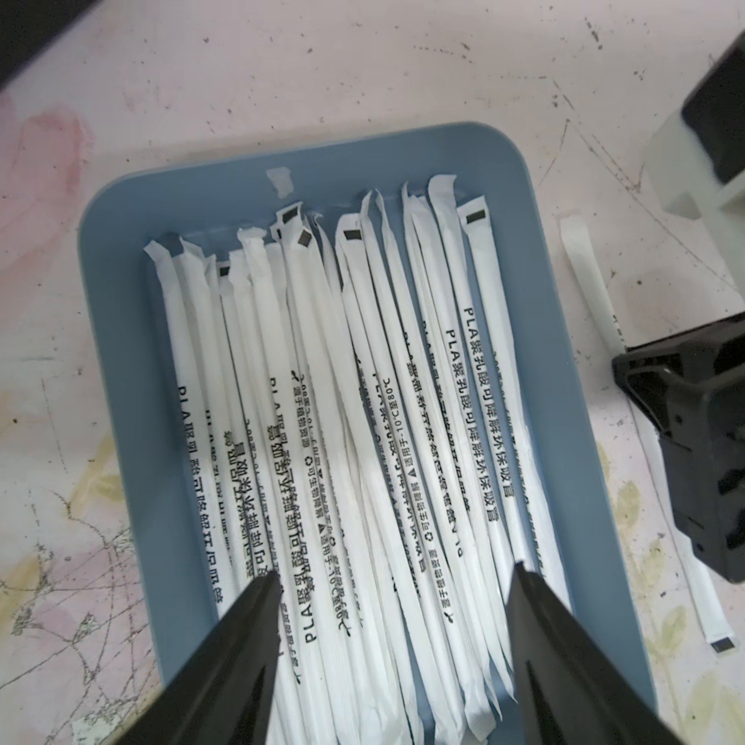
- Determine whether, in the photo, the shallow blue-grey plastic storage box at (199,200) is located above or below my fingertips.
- above
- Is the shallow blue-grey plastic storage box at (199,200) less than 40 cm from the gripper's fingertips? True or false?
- true
